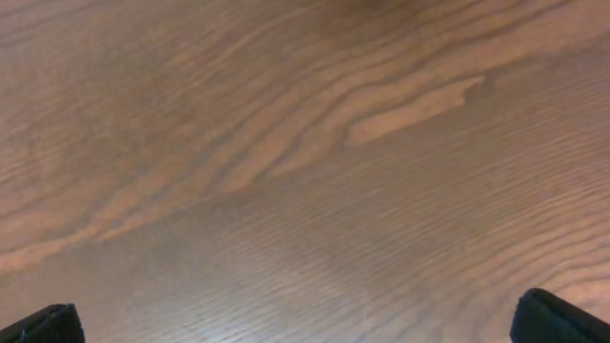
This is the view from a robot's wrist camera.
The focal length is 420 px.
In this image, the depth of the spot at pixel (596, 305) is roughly 32.3 centimeters.
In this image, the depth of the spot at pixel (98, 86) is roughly 34.4 centimeters.
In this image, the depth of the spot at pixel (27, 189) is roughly 33.9 centimeters.
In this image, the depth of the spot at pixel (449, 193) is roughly 33.2 centimeters.
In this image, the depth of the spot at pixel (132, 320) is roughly 32.9 centimeters.
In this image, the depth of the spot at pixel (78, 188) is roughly 33.8 centimeters.
